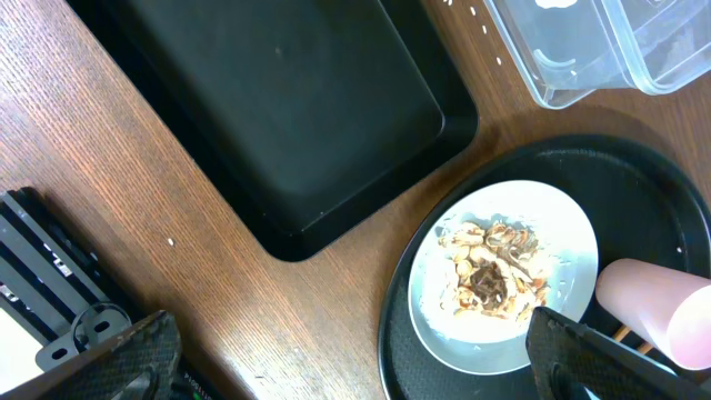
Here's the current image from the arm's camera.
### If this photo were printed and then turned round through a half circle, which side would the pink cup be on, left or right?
left

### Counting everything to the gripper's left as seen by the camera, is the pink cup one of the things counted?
no

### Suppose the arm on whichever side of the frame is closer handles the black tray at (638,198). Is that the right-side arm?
yes

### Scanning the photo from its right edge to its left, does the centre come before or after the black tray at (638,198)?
after

